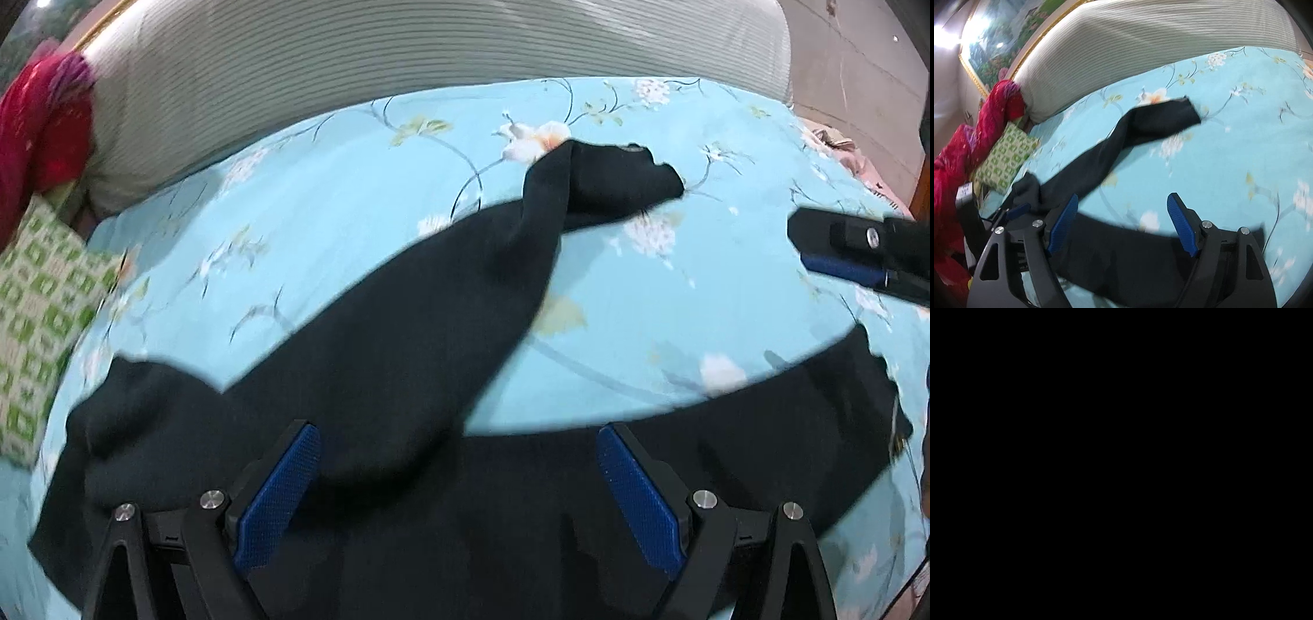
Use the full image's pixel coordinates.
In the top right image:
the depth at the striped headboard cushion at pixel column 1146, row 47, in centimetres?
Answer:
36.6 centimetres
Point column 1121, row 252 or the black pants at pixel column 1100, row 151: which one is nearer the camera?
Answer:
Point column 1121, row 252
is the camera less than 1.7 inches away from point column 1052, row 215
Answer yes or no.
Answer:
No
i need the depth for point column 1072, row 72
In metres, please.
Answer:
0.477 metres
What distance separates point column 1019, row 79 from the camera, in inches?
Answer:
21.0 inches
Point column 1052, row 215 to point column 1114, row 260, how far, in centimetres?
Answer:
12.0 centimetres
